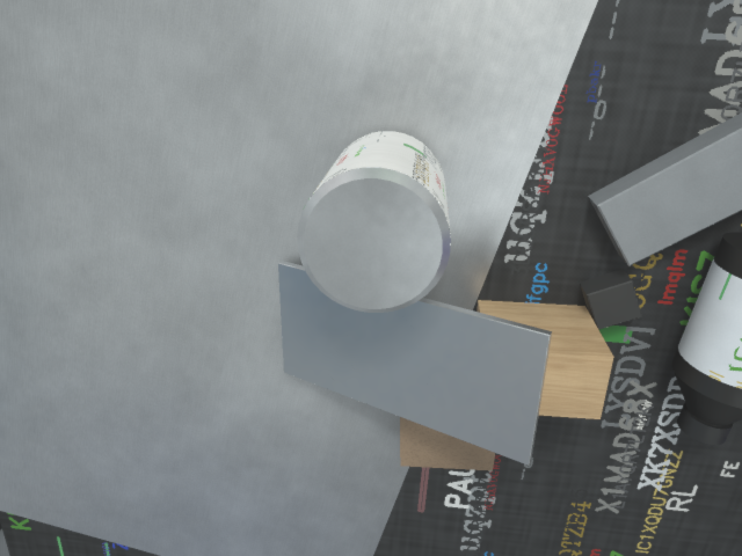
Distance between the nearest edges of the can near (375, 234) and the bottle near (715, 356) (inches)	6.5 in
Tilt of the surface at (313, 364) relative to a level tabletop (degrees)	26°
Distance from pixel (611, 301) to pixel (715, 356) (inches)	2.6 in
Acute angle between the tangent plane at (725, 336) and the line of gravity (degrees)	41°
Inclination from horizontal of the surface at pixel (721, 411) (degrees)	39°
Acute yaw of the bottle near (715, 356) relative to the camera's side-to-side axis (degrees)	83°
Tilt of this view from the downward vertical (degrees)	24°
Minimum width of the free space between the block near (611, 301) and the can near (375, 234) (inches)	4.2 in
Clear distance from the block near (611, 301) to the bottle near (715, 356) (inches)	1.1 in
